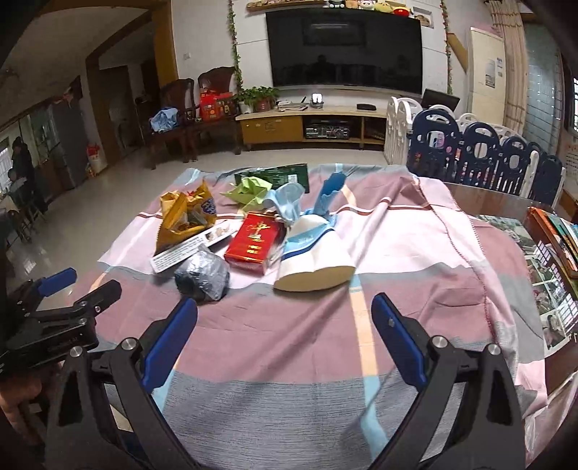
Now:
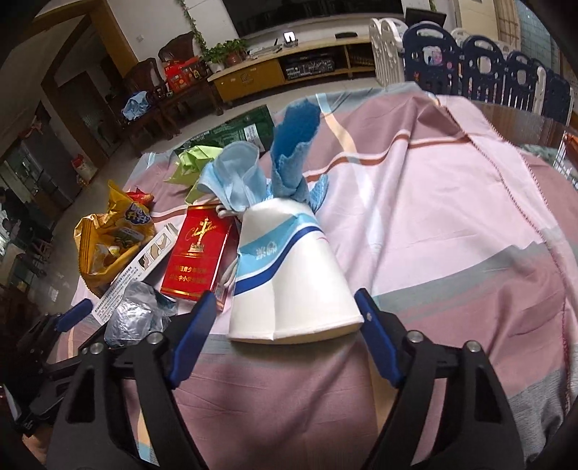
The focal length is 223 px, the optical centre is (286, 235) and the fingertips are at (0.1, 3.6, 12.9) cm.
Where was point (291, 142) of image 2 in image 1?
[332, 191]
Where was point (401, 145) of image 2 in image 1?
[383, 206]
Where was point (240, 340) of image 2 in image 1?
[279, 286]
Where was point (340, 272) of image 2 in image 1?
[345, 250]
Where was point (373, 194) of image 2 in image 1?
[361, 228]
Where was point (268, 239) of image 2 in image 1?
[307, 234]
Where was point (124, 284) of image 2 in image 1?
[189, 246]
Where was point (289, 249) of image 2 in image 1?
[320, 238]
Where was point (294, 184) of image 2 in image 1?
[325, 210]
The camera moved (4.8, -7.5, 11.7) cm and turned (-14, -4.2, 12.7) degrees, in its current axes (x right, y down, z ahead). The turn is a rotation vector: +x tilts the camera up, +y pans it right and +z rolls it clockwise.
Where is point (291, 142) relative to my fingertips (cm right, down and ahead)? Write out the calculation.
Same point in image 1: (332, 191)
Lens distortion: small
Without the rotation = (332, 191) rotated by (14, 4.2, -12.7) degrees = (336, 117)
Parallax in x = 336 − 291 = 45 px
Pixels from centre = 336 − 286 = 50 px
Depth = (focal length × move right − pixels from centre × move ahead) / parallax = (223 × 4.8 − 50 × 11.7) / 45 = (1070.4 − 585) / 45 = 485.4 / 45 = 10.8 cm
Right of the camera ≈ 0.3 cm
Down from the camera ≈ -4.7 cm
From the fingertips = (right, down, depth) − fingertips = (0.3, -4.7, 10.8) − (0.1, 3.6, 12.9) = (0.2, -8.3, -2.1) cm
Between the fingers? no
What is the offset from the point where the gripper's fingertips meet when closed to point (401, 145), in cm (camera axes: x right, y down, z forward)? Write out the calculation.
Same point in image 1: (383, 206)
Lens distortion: too large to triangulate
Estimated depth ≈ 18.3 cm
Right of the camera ≈ 11.2 cm
Down from the camera ≈ -8.7 cm
From the fingertips = (right, down, depth) − fingertips = (11.2, -8.7, 18.3) − (0.1, 3.6, 12.9) = (11.1, -12.3, 5.4) cm
Between the fingers? no
